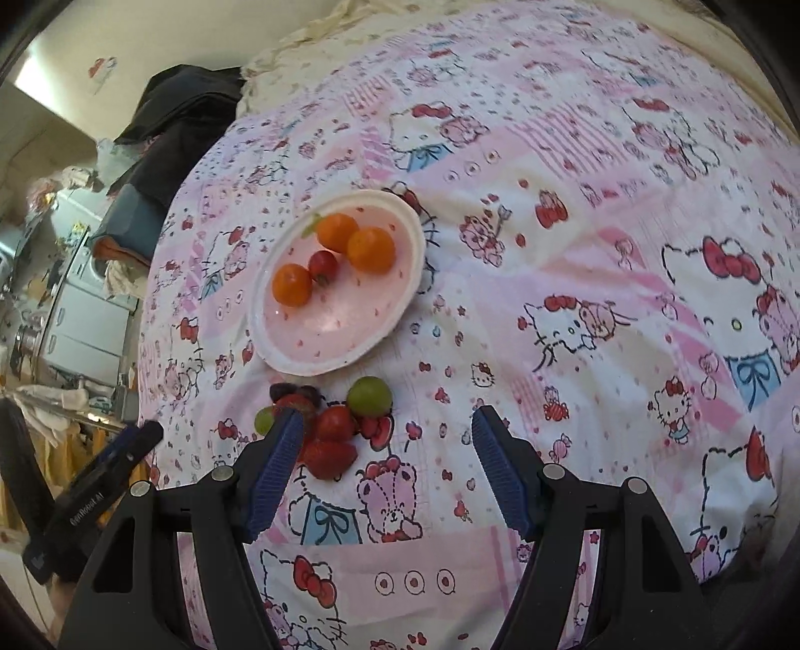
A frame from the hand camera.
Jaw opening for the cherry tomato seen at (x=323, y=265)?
3.0 cm
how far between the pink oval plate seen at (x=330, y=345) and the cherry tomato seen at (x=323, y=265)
7.8 cm
